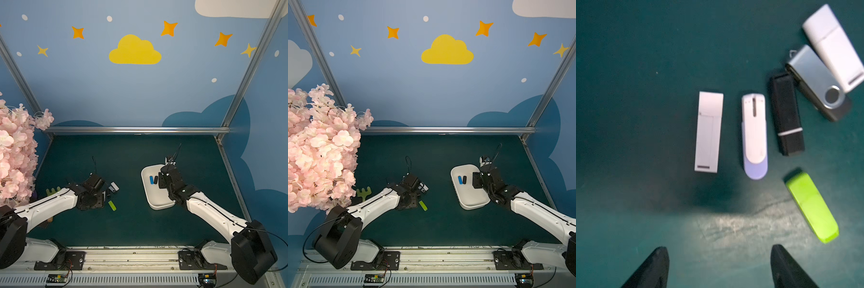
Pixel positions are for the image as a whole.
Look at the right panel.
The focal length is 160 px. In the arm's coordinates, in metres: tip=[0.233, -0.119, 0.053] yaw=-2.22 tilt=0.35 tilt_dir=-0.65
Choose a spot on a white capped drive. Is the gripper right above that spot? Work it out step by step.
White capped drive: pixel (834, 47)
Where the gripper would land: (721, 207)
Offset right in the picture ≈ 0.081 m
Offset up in the picture ≈ 0.115 m
Picture right, in the arm's axes = (cos(yaw), sin(yaw)) = (cos(-2.22), sin(-2.22)) = (-0.605, -0.797)
Picture up, in the arm's axes = (-sin(yaw), cos(yaw)) = (0.797, -0.605)
Move = offset right * picture right + offset up * picture up = 0.081 * (-0.605, -0.797) + 0.115 * (0.797, -0.605) = (0.043, -0.134) m
Goal = tip + move = (0.233, -0.119) + (0.043, -0.134) = (0.276, -0.253) m
Length of the move = sqrt(0.043^2 + (-0.134)^2) = 0.141 m
Lined up (within 0.02 m)? 0.141 >= 0.02, so no
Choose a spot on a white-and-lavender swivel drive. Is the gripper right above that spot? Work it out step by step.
White-and-lavender swivel drive: pixel (754, 136)
Where the gripper would land: (721, 207)
Offset right in the picture ≈ 0.025 m
Offset up in the picture ≈ 0.056 m
Picture right, in the arm's axes = (cos(yaw), sin(yaw)) = (cos(-2.22), sin(-2.22)) = (-0.605, -0.797)
Picture up, in the arm's axes = (-sin(yaw), cos(yaw)) = (0.797, -0.605)
Move = offset right * picture right + offset up * picture up = 0.025 * (-0.605, -0.797) + 0.056 * (0.797, -0.605) = (0.030, -0.054) m
Goal = tip + move = (0.233, -0.119) + (0.030, -0.054) = (0.263, -0.173) m
Length of the move = sqrt(0.030^2 + (-0.054)^2) = 0.062 m
Lined up (within 0.02 m)? 0.062 >= 0.02, so no
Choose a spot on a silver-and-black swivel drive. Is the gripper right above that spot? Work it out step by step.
Silver-and-black swivel drive: pixel (818, 82)
Where the gripper would land: (721, 207)
Offset right in the picture ≈ 0.070 m
Offset up in the picture ≈ 0.092 m
Picture right, in the arm's axes = (cos(yaw), sin(yaw)) = (cos(-2.22), sin(-2.22)) = (-0.605, -0.797)
Picture up, in the arm's axes = (-sin(yaw), cos(yaw)) = (0.797, -0.605)
Move = offset right * picture right + offset up * picture up = 0.070 * (-0.605, -0.797) + 0.092 * (0.797, -0.605) = (0.031, -0.111) m
Goal = tip + move = (0.233, -0.119) + (0.031, -0.111) = (0.264, -0.230) m
Length of the move = sqrt(0.031^2 + (-0.111)^2) = 0.115 m
Lined up (within 0.02 m)? 0.115 >= 0.02, so no
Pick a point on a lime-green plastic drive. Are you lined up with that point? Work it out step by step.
Lime-green plastic drive: pixel (812, 207)
Where the gripper would land: (721, 207)
Offset right in the picture ≈ 0.074 m
Offset up in the picture ≈ 0.002 m
Picture right, in the arm's axes = (cos(yaw), sin(yaw)) = (cos(-2.22), sin(-2.22)) = (-0.605, -0.797)
Picture up, in the arm's axes = (-sin(yaw), cos(yaw)) = (0.797, -0.605)
Move = offset right * picture right + offset up * picture up = 0.074 * (-0.605, -0.797) + 0.002 * (0.797, -0.605) = (-0.043, -0.060) m
Goal = tip + move = (0.233, -0.119) + (-0.043, -0.060) = (0.190, -0.179) m
Length of the move = sqrt((-0.043)^2 + (-0.060)^2) = 0.074 m
Lined up (within 0.02 m)? 0.074 >= 0.02, so no
